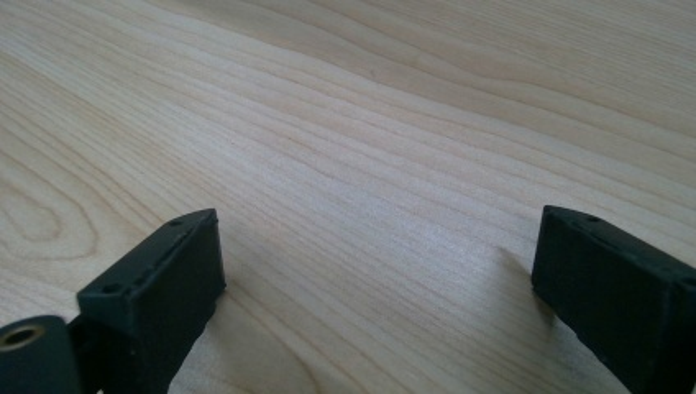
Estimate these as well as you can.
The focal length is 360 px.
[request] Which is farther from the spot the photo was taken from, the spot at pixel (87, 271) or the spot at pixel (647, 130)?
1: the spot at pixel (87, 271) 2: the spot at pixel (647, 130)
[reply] 2
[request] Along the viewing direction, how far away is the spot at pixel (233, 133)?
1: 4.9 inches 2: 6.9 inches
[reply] 1
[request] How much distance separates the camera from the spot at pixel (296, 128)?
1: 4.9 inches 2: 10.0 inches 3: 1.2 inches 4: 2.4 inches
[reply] 1
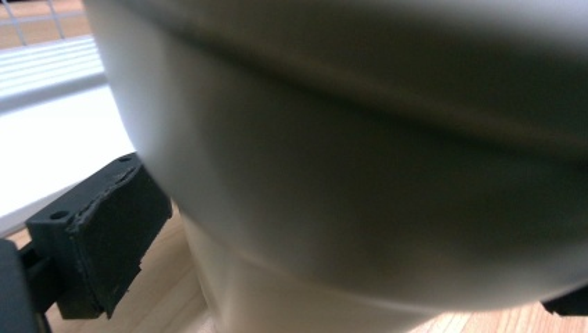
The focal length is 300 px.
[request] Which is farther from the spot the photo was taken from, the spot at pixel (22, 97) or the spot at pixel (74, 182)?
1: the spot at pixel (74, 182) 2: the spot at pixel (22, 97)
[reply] 2
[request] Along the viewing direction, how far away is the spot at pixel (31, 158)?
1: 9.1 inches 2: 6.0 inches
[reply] 2
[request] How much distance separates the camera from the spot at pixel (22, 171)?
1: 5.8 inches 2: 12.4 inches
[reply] 1
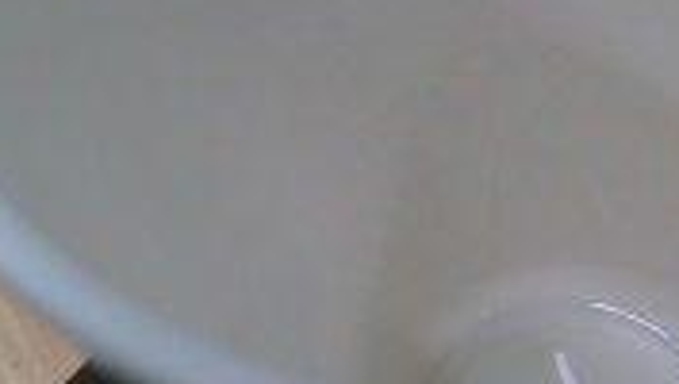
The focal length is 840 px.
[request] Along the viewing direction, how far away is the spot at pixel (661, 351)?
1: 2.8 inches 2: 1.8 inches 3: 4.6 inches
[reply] 3
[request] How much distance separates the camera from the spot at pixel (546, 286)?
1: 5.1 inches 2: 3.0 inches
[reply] 1
